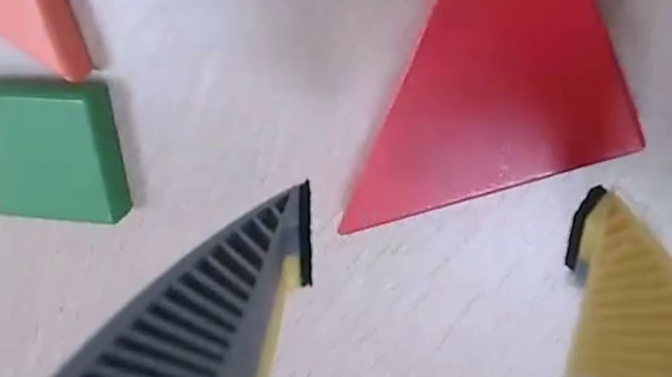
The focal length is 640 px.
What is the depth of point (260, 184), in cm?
15.8
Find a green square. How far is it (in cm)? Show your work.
Pixel: (47, 150)
Edge pixels: (32, 76), (62, 219)
Apparent span = √((62 - 32)² + (219 - 76)²) = 146 px
Actual span ≈ 3.7 cm
Depth = focal length × actual span / apparent span = 640 × 3.7 / 146 = 16.2 cm
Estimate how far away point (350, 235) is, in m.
0.157
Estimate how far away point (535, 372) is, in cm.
15.8
